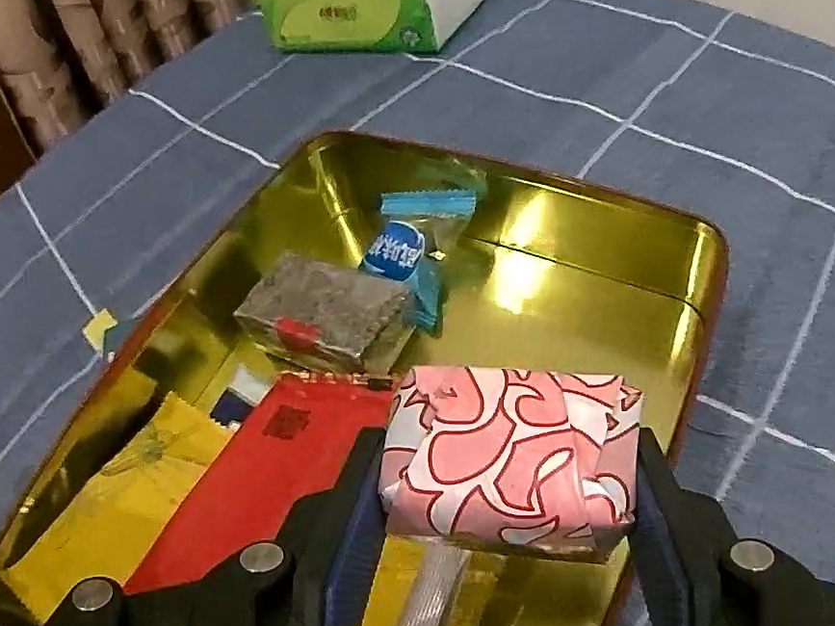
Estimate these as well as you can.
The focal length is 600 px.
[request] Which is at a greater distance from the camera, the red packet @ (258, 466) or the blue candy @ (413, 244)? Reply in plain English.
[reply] As for the red packet @ (258, 466) and the blue candy @ (413, 244), the farther away is the blue candy.
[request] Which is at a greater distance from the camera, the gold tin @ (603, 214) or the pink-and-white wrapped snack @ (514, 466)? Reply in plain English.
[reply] As for the gold tin @ (603, 214) and the pink-and-white wrapped snack @ (514, 466), the farther away is the gold tin.
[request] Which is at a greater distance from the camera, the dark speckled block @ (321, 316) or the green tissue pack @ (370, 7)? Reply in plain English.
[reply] As for the dark speckled block @ (321, 316) and the green tissue pack @ (370, 7), the farther away is the green tissue pack.
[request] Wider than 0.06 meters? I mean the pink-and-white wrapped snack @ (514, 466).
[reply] nope
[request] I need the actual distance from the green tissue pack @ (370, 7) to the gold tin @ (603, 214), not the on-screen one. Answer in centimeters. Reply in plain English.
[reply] The distance of the green tissue pack @ (370, 7) from the gold tin @ (603, 214) is about 23.8 centimeters.
